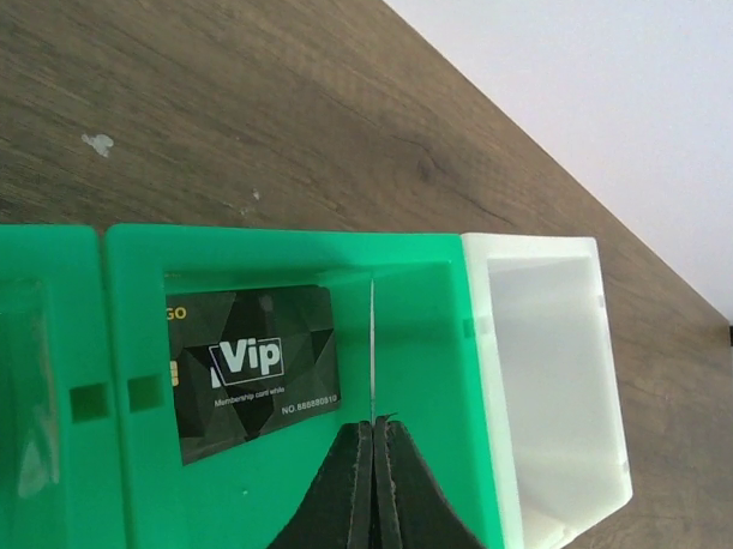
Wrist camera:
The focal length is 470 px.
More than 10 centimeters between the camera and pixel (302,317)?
Yep
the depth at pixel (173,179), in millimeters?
185 millimeters from the camera.
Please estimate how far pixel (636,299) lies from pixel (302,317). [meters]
Roughly 0.435 meters.
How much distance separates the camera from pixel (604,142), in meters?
Roughly 0.383 meters from the viewpoint.
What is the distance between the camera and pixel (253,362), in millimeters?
That's 179 millimeters.
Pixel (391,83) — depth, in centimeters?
Pixel (391,83) sits about 27.7 centimeters away.
